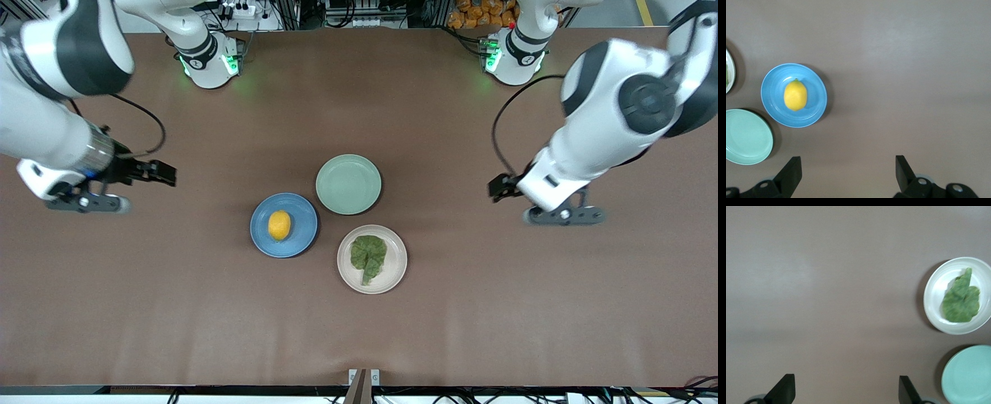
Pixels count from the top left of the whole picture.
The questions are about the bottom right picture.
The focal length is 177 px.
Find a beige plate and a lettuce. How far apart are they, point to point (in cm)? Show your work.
Beige plate: at (934, 297), depth: about 46.7 cm
Lettuce: at (960, 300), depth: about 45.9 cm
Gap in the image plane: about 6.6 cm
Depth gap = 46.7 - 45.9 = 0.8 cm
Straight-line distance = sqrt(gap in the image plane^2 + depth gap^2) = sqrt(6.6^2 + 0.8^2) = 6.6 cm
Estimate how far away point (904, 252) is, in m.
0.452
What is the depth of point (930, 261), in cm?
45.9
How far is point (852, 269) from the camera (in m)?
0.455
